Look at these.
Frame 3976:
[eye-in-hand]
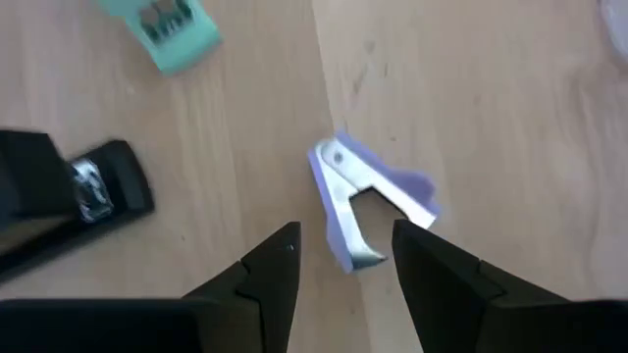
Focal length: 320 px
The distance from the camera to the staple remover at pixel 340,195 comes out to 12.6 cm.
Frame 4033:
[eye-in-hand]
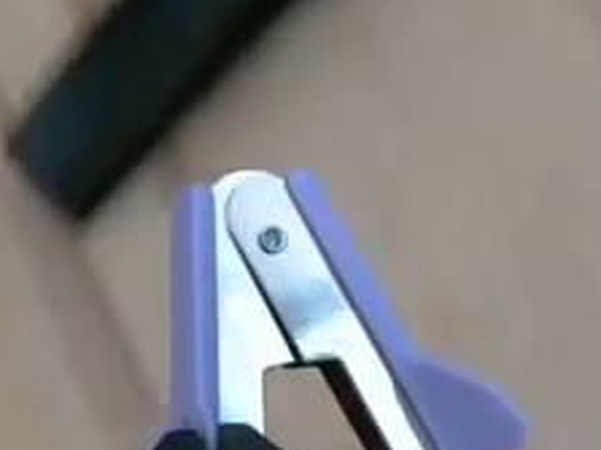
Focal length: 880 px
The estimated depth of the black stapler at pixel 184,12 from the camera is 28.5 cm.
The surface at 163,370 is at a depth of 30.7 cm.
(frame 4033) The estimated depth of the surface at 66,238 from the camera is 32.3 cm.
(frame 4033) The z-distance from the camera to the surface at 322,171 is 32.1 cm.
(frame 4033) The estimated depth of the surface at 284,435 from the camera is 29.9 cm.
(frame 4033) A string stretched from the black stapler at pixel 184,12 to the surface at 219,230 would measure 18.0 cm.
